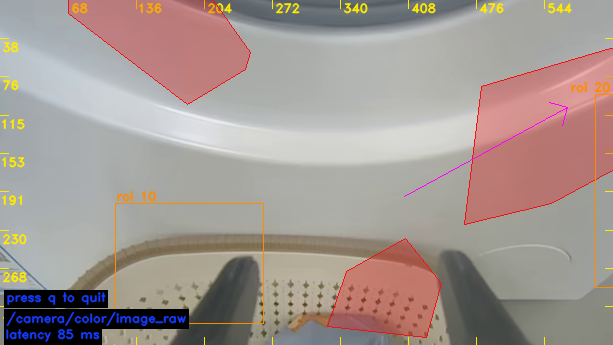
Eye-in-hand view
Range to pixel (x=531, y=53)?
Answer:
22.2 cm.
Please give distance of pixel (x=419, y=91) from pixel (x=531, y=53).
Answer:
6.0 cm.
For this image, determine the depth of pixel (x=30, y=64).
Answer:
23.0 cm.
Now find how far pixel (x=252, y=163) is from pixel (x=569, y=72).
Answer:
18.1 cm.
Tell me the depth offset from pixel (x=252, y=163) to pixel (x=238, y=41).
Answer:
-4.4 cm.
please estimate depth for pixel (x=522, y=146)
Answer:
25.2 cm.
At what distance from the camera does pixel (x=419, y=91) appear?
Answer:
24.5 cm.
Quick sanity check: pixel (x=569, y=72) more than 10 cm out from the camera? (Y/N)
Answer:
Y.
